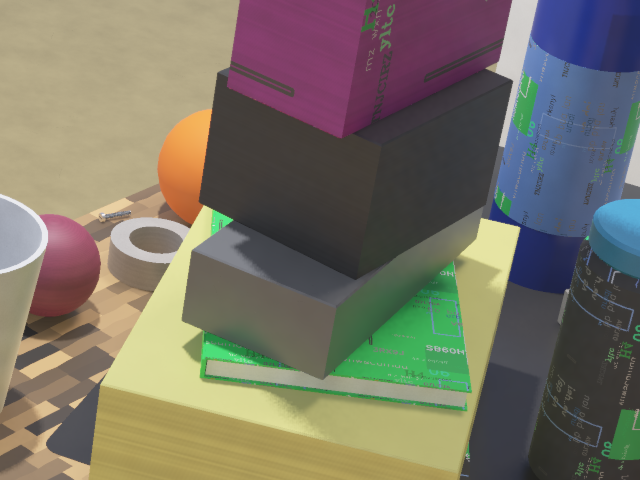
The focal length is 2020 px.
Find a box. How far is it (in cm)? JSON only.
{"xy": [356, 174], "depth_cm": 90.9}
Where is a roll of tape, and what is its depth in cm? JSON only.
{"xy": [144, 250], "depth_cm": 120.3}
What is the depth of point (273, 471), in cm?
91.8
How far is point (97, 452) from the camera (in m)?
0.933
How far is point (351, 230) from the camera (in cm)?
92.1
